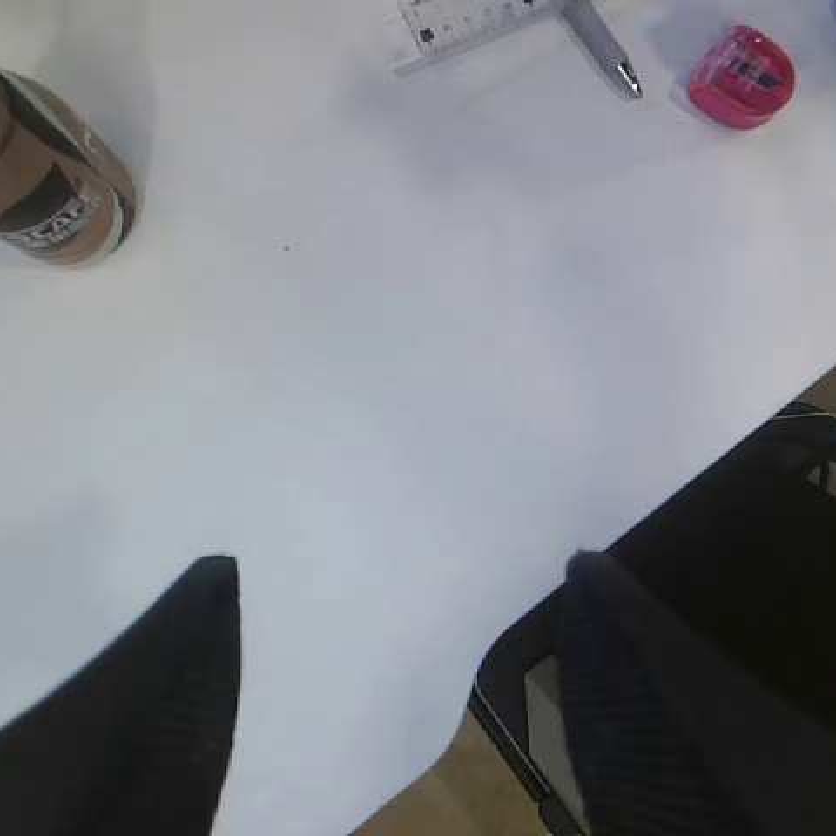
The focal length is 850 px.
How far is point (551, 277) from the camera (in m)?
0.39
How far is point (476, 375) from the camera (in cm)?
38.4
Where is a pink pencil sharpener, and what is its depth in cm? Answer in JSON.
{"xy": [744, 79], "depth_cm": 37.5}
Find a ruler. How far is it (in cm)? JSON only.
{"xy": [436, 30], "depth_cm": 39.7}
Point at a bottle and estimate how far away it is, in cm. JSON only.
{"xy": [2, 148], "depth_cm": 28.2}
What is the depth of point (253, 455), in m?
0.38
